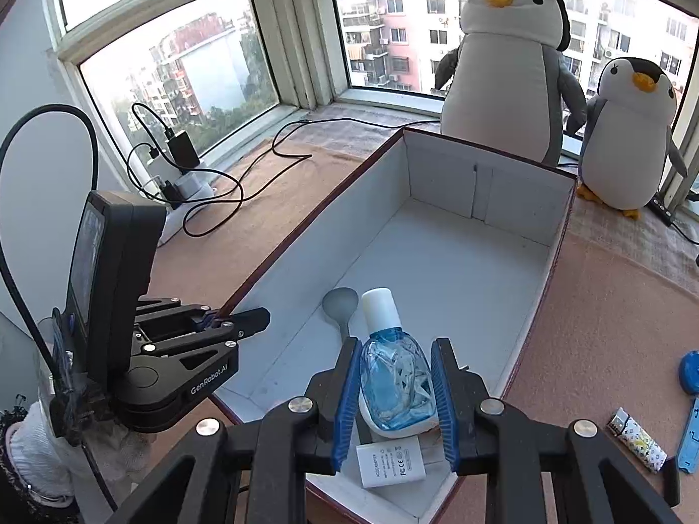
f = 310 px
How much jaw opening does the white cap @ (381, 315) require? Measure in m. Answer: 0.013 metres.
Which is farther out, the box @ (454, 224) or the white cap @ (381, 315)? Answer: The box.
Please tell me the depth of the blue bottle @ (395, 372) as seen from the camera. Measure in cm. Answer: 11.4 centimetres.
